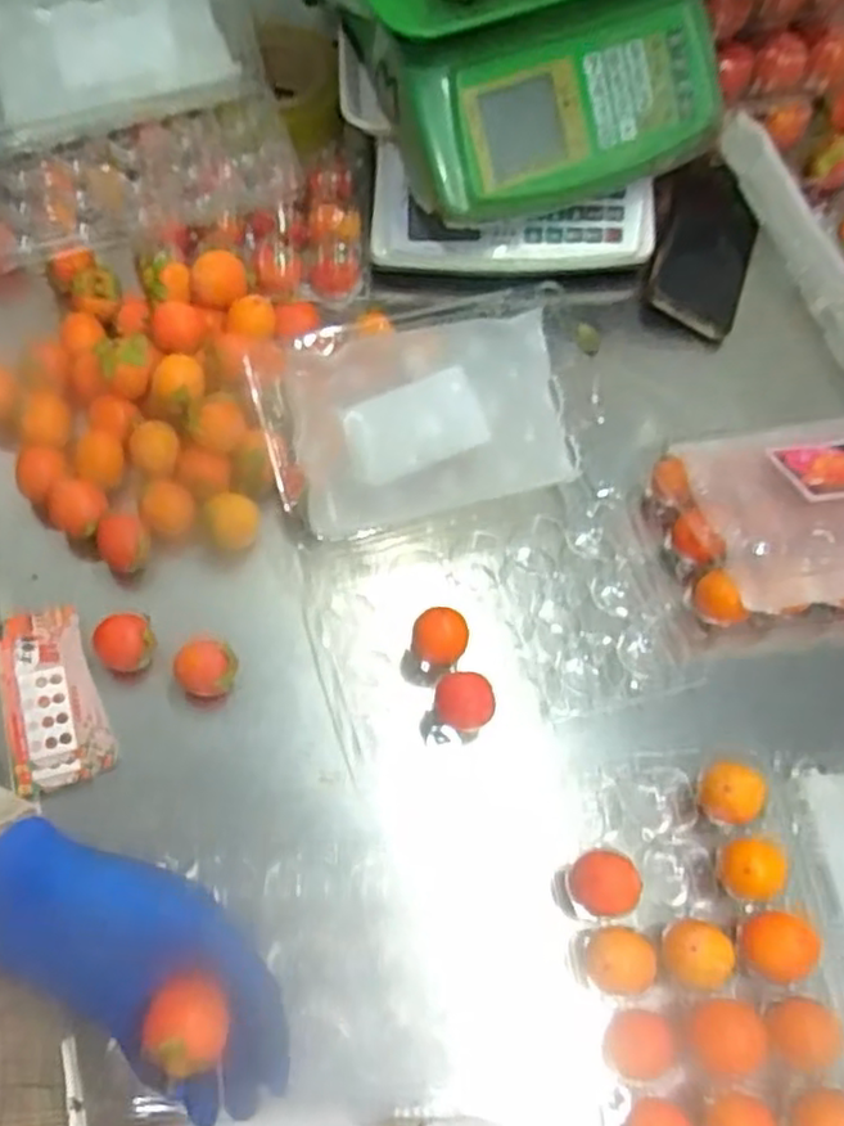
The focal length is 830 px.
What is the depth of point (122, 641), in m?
0.55
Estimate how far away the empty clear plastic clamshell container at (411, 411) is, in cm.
58.8
